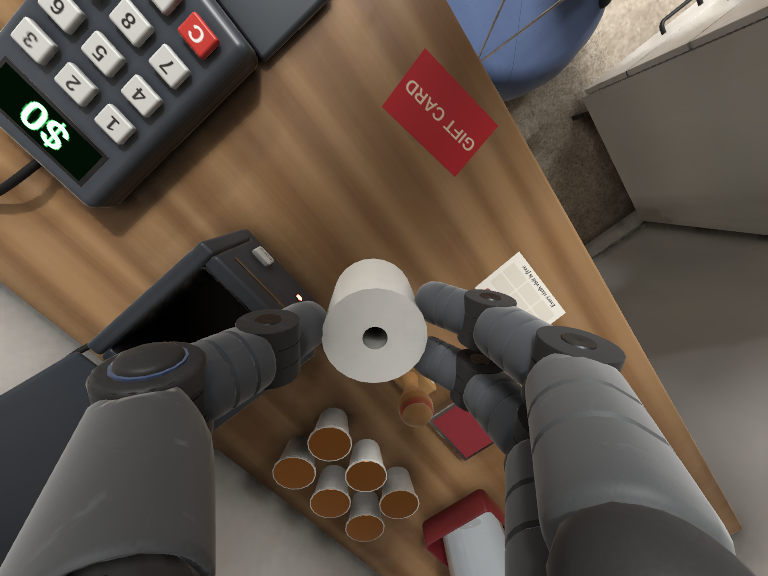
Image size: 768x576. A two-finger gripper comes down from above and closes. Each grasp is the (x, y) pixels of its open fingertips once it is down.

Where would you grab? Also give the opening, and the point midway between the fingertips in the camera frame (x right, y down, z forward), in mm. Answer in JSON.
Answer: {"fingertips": [[303, 421], [362, 427]], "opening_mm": 66, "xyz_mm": [-57, 153, 338]}

